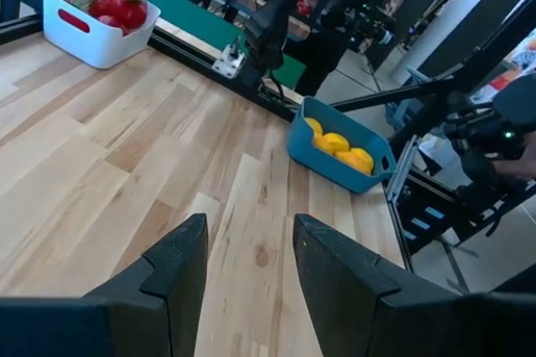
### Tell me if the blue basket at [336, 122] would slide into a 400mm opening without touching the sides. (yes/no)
Yes

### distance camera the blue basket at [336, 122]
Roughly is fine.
701mm

